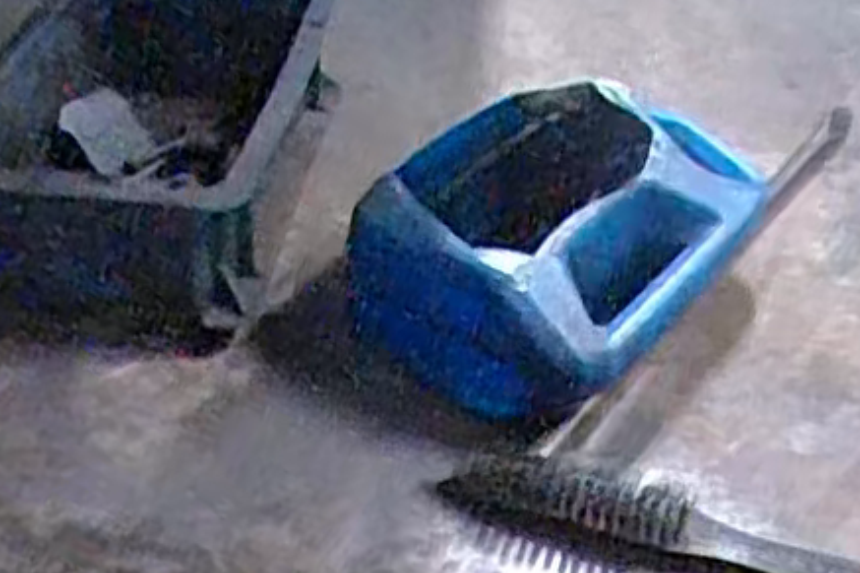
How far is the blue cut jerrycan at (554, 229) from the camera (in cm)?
84.4
